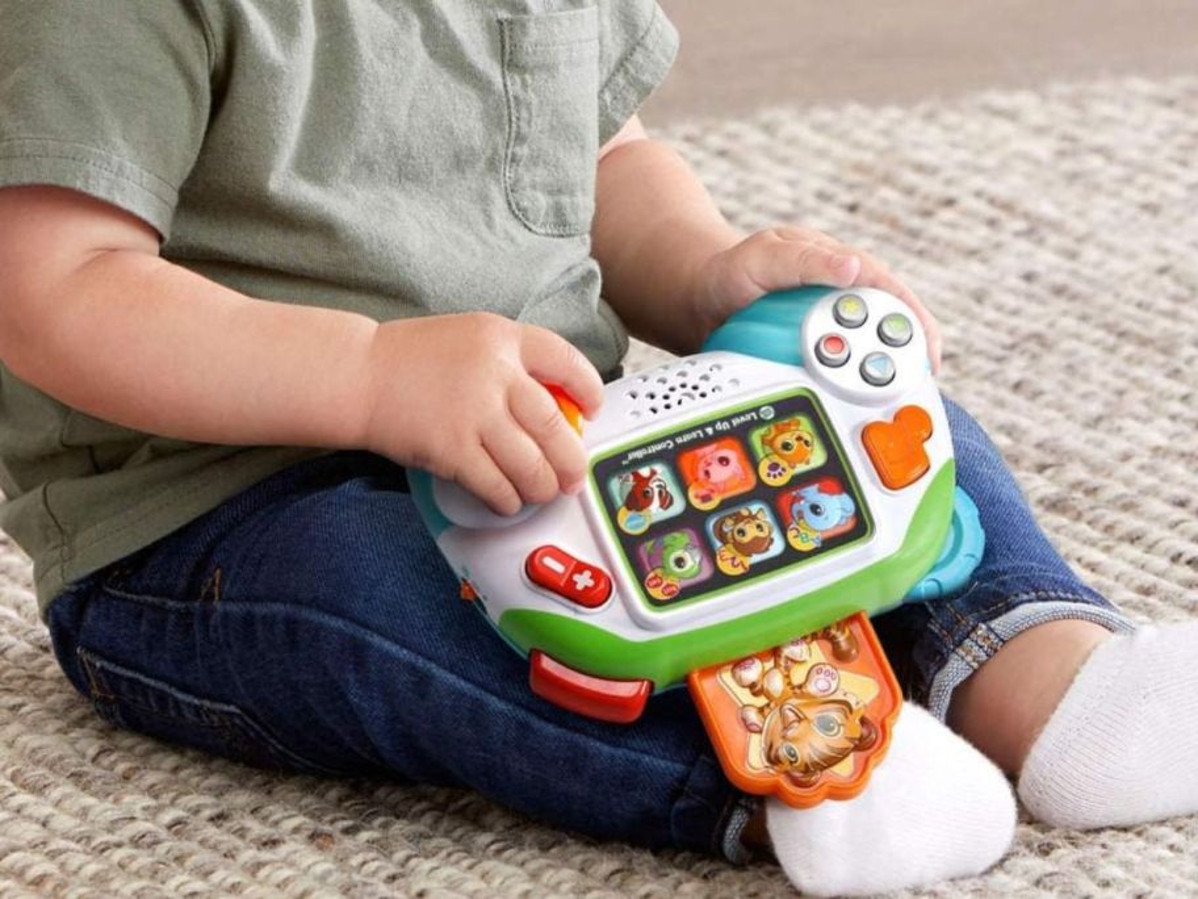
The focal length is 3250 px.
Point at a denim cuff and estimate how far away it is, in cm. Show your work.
Pixel: (1005, 634)
Edges: (931, 681), (1113, 607)
Size in pixels = √((1113 − 931)² + (681 − 607)²) = 196 px
Physical size ≈ 6.8 cm
Depth = focal length × physical size ÷ size in pixels = 3250 × 6.8 ÷ 196 = 112.8 cm
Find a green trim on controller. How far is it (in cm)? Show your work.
Pixel: (754, 626)
Edges: (526, 653), (943, 547)
Size in pixels = √((943 − 526)² + (653 − 547)²) = 430 px
Physical size ≈ 14.4 cm
Depth = focal length × physical size ÷ size in pixels = 3250 × 14.4 ÷ 430 = 108.8 cm
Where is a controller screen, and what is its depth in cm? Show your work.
Pixel: (731, 498)
Edges: (612, 530), (849, 469)
Size in pixels = √((849 − 612)² + (530 − 469)²) = 245 px
Physical size ≈ 8.2 cm
Depth = focal length × physical size ÷ size in pixels = 3250 × 8.2 ÷ 245 = 108.8 cm
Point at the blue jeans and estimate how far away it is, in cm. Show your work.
Pixel: (436, 681)
Edges: (58, 649), (1122, 626)
Size in pixels = √((1122 − 58)² + (649 − 626)²) = 1064 px
Physical size ≈ 36.8 cm
Depth = focal length × physical size ÷ size in pixels = 3250 × 36.8 ÷ 1064 = 112.4 cm
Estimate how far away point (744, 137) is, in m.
1.677
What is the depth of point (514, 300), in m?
1.206
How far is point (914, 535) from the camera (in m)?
1.105
